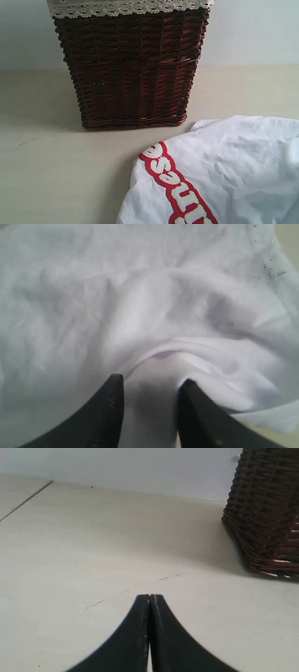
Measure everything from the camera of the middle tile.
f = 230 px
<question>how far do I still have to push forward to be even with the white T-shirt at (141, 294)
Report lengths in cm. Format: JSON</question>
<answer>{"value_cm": 11.1}</answer>
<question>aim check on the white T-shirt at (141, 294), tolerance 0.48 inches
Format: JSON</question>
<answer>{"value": false}</answer>
